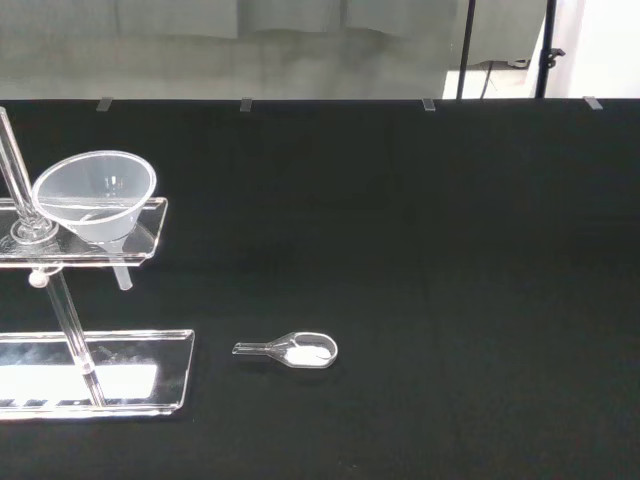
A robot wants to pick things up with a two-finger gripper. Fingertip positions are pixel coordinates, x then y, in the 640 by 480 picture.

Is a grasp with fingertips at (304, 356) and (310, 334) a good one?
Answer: Yes

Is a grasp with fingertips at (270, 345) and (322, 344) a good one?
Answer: No

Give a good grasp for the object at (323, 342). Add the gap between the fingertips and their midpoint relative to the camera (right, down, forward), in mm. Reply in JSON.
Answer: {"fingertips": [[296, 325], [296, 365]], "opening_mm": 54, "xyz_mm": [-27, 108, 632]}

